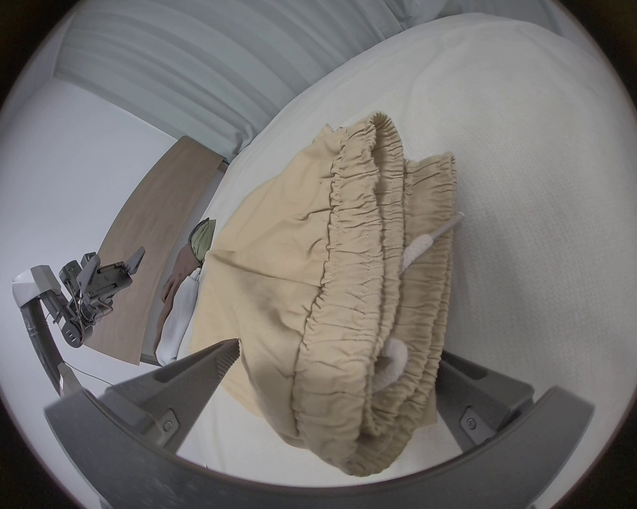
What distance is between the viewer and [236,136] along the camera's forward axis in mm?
1026

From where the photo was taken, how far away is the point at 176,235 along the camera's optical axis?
2.748 ft

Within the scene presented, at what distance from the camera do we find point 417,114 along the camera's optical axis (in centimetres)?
10.8

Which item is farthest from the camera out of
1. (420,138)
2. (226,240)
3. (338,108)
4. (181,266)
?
(181,266)

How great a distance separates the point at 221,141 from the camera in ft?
3.38

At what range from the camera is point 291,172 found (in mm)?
139

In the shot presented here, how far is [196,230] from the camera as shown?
512mm

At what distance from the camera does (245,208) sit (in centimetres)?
19.3

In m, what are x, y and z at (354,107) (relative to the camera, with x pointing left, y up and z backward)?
(-0.055, 0.217, -0.202)

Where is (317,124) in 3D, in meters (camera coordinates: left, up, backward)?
(0.001, 0.241, -0.270)

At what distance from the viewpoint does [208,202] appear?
104.8cm

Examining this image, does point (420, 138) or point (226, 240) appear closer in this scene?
point (420, 138)

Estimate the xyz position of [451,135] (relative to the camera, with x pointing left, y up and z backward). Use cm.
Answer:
(-9.1, 8.1, -8.3)

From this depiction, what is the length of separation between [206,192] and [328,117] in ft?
3.78

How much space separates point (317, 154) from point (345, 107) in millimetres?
199

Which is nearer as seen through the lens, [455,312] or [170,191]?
[455,312]

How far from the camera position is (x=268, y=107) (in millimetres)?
878

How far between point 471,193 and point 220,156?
1589 millimetres

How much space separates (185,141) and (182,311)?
1337mm

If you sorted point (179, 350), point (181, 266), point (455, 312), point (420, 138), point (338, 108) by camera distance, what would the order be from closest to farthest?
point (455, 312) < point (420, 138) < point (338, 108) < point (179, 350) < point (181, 266)

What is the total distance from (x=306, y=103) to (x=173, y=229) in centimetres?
96.2

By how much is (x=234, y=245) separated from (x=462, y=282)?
0.20 meters
